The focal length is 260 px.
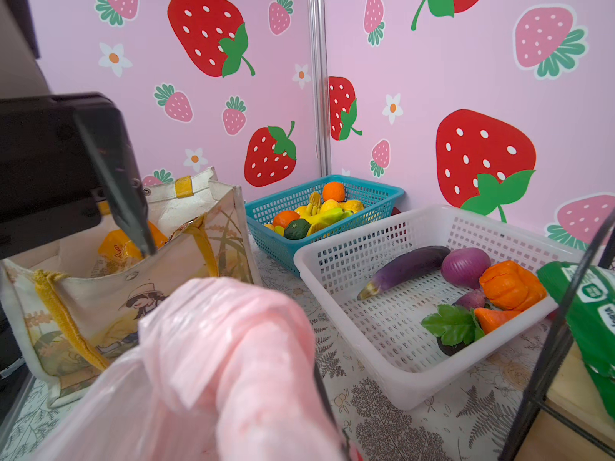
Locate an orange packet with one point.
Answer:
(124,244)

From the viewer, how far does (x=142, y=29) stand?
1.865 ft

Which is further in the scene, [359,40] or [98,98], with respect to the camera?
[359,40]

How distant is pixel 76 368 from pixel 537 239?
68.6 centimetres

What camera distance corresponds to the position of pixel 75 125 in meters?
0.130

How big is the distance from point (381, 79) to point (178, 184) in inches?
19.97

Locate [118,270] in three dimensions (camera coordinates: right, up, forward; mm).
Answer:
(-288, -57, 386)

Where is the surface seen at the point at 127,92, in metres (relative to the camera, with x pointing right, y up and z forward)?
(-0.427, 0.308, 0.593)

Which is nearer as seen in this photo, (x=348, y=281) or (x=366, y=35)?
(x=348, y=281)

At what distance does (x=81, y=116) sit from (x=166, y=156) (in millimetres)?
624

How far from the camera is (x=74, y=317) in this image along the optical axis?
26.5 cm

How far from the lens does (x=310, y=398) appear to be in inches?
2.80

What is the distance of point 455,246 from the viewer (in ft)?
1.690

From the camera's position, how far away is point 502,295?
385 mm

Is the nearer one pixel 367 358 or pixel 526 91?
pixel 367 358

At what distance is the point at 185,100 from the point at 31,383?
0.603 meters

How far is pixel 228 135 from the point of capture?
2.400ft

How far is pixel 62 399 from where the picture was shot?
35.2 centimetres
